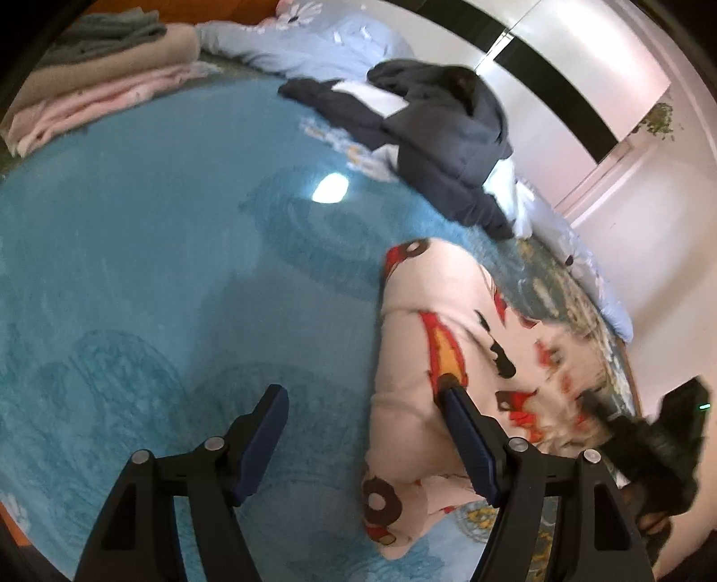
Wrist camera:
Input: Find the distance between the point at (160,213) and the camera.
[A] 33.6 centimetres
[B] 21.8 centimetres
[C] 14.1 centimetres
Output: C
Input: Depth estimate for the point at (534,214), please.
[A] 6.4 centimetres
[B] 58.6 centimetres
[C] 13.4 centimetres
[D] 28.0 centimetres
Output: B
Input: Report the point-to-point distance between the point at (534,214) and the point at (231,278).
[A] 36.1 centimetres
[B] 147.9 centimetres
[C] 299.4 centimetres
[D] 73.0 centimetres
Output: D
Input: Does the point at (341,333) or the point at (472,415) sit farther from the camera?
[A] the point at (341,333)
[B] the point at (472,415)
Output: A
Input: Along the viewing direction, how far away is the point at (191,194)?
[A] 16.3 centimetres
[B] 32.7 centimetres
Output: A
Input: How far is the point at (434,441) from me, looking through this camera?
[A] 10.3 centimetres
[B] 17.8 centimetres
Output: A
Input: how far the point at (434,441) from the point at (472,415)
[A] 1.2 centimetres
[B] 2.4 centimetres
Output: B
